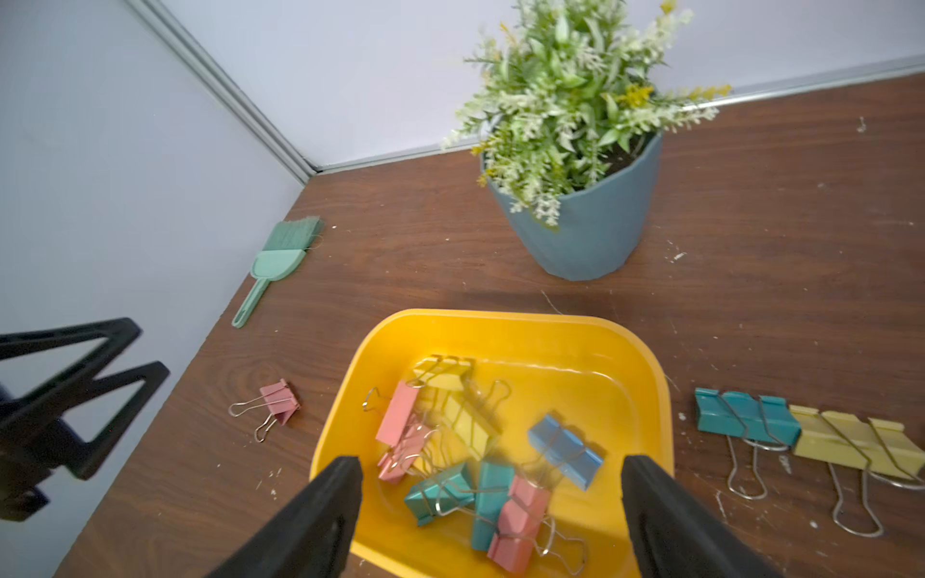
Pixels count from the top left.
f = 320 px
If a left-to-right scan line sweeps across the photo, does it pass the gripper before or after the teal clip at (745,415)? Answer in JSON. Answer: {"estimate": "before"}
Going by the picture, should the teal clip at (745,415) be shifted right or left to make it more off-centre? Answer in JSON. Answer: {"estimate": "right"}
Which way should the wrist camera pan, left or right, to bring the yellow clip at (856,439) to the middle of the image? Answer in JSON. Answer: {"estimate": "right"}
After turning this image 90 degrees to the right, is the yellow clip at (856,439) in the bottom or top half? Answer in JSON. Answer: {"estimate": "bottom"}
